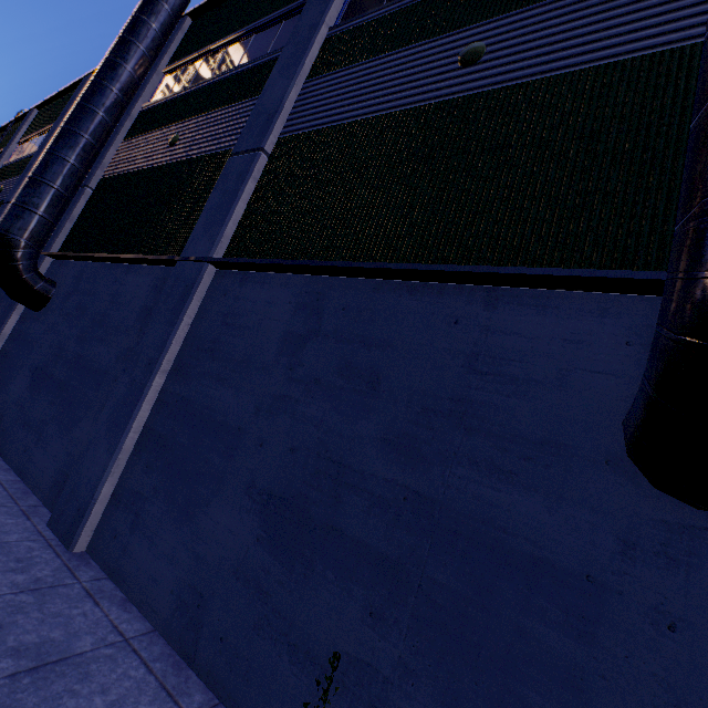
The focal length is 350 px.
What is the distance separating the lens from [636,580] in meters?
2.52

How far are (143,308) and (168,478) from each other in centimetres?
377

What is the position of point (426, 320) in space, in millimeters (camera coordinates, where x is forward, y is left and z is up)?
(4047, -828, 386)

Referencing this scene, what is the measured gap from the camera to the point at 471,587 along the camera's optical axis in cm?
296

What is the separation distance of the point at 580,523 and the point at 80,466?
7.02 metres

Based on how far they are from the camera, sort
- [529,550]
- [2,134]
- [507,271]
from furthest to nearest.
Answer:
1. [2,134]
2. [507,271]
3. [529,550]

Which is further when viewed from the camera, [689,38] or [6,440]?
[6,440]

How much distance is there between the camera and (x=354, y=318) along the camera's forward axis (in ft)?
14.9

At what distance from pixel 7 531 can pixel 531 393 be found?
732cm

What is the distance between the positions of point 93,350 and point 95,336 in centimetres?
34

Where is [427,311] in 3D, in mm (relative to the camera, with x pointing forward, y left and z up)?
(4082, -848, 491)

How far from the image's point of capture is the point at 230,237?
258 inches

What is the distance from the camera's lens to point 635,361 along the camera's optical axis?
299 cm

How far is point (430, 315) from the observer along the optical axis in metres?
4.04

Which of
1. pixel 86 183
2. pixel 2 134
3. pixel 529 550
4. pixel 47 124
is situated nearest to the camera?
pixel 529 550

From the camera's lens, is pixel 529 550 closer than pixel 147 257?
Yes

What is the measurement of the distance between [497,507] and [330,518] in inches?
66.5

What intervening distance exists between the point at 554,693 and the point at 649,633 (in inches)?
30.8

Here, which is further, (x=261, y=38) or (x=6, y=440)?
(x=261, y=38)

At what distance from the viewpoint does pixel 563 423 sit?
10.1ft

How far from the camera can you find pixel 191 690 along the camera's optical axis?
3611 mm

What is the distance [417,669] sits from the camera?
2.93m

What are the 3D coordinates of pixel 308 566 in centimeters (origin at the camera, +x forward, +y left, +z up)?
(367, 48, -221)
